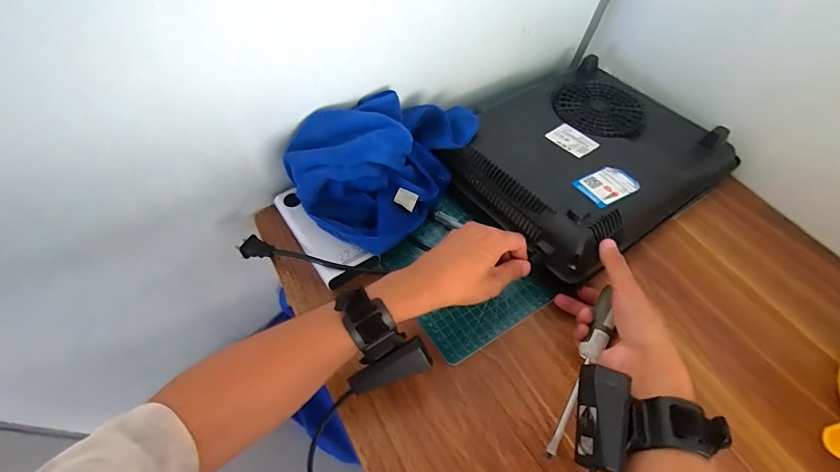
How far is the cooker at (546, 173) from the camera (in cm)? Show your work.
Edge pixels: (536, 264), (722, 127)
Physical size ~ 29.5 cm
Apparent size = sqrt((722 - 536)**2 + (264 - 127)**2) = 231 px
Focal length ~ 420 px
Depth = focal length * physical size / apparent size = 420 * 29.5 / 231 = 53.6 cm
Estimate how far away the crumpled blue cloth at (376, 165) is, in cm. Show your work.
Edge pixels: (457, 106), (377, 255)
Physical size ~ 20.4 cm
Apparent size = sqrt((457 - 377)**2 + (255 - 106)**2) = 169 px
Depth = focal length * physical size / apparent size = 420 * 20.4 / 169 = 50.7 cm
